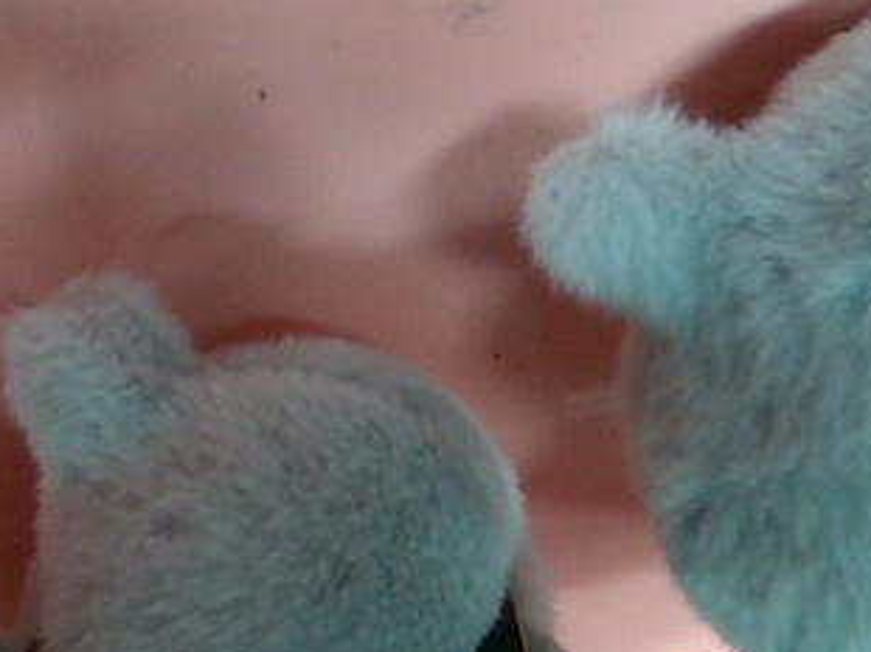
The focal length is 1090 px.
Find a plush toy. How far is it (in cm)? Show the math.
Location: (285, 529)
Endpoints: (34, 599), (524, 561)
Span in the image = √((524 − 34)² + (599 − 561)²) = 491 px
Real span ≈ 6.0 cm
Depth = focal length × real span / span in the image = 1090 × 6.0 / 491 = 13.3 cm
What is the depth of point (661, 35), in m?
0.149
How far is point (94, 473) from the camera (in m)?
0.134
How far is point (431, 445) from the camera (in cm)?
13.1
